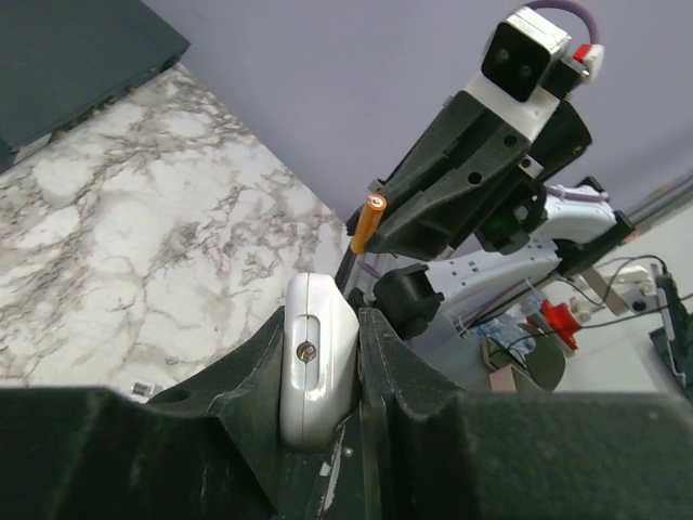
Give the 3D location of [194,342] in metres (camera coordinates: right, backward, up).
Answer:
(-0.162, -0.441, -0.081)

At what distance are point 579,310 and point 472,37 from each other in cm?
103.4

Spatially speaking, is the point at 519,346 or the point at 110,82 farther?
the point at 519,346

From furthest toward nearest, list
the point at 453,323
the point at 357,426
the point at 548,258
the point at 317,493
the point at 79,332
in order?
1. the point at 453,323
2. the point at 548,258
3. the point at 357,426
4. the point at 317,493
5. the point at 79,332

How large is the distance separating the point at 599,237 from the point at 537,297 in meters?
0.341

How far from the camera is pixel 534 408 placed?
3.4 cm

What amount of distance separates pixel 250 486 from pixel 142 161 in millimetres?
553

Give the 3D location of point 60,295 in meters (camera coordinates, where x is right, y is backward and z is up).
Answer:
(-0.255, -0.370, -0.026)

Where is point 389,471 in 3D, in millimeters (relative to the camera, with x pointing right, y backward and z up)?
(6, -63, -31)

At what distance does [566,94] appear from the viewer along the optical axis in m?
0.268

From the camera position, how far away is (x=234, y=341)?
479 mm

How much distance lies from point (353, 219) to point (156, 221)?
0.352 metres

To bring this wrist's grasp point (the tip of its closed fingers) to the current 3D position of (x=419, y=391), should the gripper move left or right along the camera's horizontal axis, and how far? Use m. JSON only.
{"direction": "right", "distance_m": 0.019}

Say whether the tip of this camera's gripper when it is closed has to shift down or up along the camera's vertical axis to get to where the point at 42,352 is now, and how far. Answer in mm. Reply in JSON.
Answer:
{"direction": "down", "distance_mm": 51}

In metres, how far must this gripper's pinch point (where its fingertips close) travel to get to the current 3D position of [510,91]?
0.214

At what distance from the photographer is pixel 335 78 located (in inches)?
28.91

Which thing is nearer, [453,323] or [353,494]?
[353,494]

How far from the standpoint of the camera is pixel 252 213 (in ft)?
2.105

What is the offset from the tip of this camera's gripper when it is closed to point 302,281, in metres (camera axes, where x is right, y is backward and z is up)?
(-0.006, 0.034, 0.014)

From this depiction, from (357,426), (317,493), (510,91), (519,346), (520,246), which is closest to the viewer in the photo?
(510,91)

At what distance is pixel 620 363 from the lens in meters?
2.380

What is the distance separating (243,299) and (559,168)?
1.226 ft

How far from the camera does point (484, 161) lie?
258mm

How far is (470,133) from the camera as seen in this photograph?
27.5 cm

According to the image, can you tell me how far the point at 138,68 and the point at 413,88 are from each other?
42.5 centimetres

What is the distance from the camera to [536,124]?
275 millimetres
